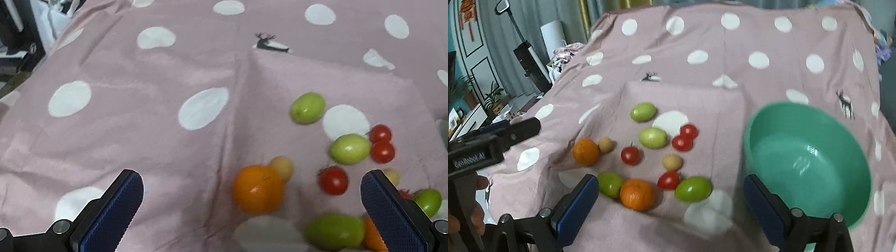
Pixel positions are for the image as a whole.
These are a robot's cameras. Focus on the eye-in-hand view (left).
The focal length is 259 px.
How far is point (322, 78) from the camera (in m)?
0.37
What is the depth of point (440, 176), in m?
0.24
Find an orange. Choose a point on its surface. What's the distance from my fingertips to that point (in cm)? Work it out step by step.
Where the fingertips would meet: at (252, 163), depth ≈ 13.1 cm
Orange: at (257, 188), depth ≈ 21.1 cm
Ahead = object depth - fingertip depth = 21.1 - 13.1 = 8.0 cm
Right of the fingertips ≈ 0.4 cm
Down from the fingertips ≈ 4.4 cm
Distance = √(ahead² + right² + down²) = √(8.0² + 0.4² + 4.4²) = 9.1 cm
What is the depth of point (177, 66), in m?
0.37
